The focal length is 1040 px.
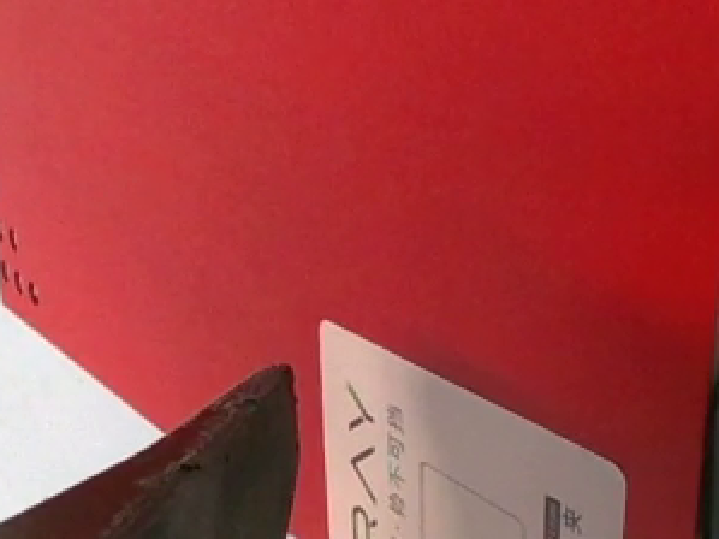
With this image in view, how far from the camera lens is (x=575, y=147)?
0.142 metres

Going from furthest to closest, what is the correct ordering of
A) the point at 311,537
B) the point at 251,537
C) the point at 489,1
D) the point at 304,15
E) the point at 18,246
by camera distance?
the point at 18,246 → the point at 311,537 → the point at 304,15 → the point at 489,1 → the point at 251,537

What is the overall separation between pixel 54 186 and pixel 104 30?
0.215 feet

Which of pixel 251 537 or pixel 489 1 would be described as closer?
pixel 251 537

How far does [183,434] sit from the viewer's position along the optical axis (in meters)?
0.120

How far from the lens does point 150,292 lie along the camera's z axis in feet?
0.890

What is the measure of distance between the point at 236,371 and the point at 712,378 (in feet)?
0.430

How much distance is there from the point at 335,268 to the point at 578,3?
3.10 inches

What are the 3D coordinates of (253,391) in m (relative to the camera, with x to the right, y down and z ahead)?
(-0.013, 0.015, 0.135)

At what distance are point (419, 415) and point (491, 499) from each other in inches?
0.83

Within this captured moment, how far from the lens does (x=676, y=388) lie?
136 mm

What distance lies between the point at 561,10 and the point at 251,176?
0.093m

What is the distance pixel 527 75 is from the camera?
147 mm

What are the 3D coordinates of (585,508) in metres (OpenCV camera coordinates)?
(0.035, 0.037, 0.156)

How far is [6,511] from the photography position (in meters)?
0.576

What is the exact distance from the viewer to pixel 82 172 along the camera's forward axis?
28.8cm

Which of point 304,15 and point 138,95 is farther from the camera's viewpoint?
point 138,95

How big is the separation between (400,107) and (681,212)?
59 millimetres

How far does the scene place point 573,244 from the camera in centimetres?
14.7

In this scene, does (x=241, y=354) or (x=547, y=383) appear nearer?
(x=547, y=383)

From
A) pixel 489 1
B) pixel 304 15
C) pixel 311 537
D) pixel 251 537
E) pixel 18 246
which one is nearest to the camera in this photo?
pixel 251 537

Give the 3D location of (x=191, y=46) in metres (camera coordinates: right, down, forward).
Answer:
(-0.035, -0.047, 0.226)

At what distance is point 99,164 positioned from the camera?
0.279m
